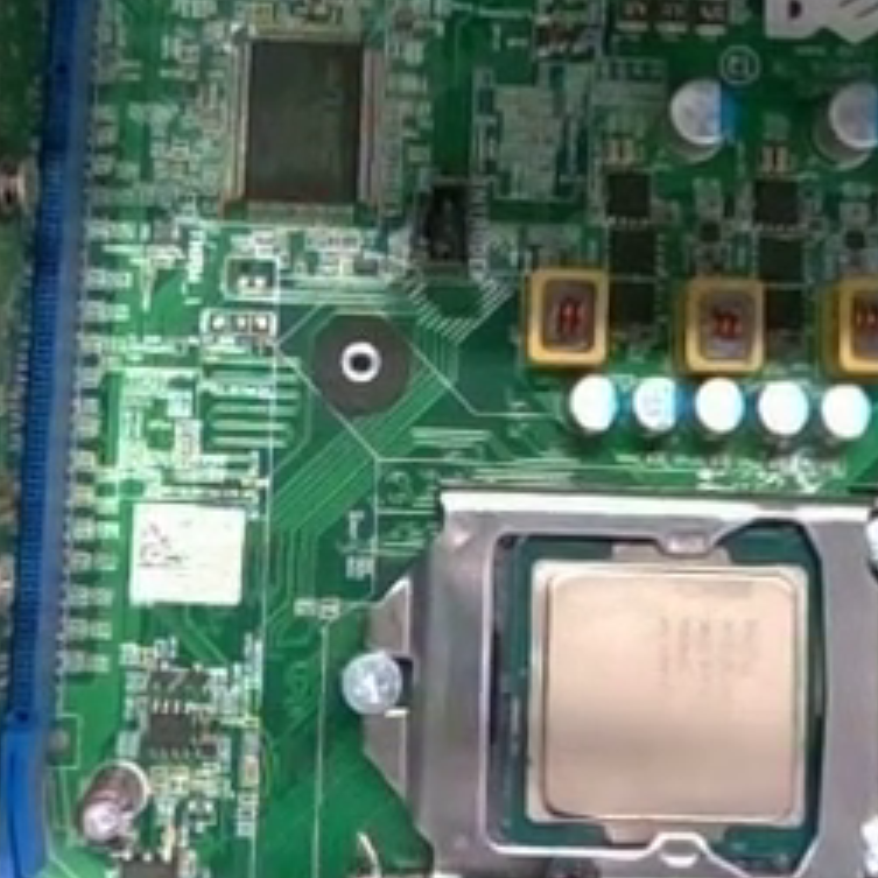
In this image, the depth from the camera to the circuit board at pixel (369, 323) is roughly 16.8 centimeters.
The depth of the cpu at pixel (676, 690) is 16.1 centimeters.
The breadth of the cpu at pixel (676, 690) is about 3.1 centimeters.
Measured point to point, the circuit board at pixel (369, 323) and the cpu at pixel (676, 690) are 5.7 centimeters apart.
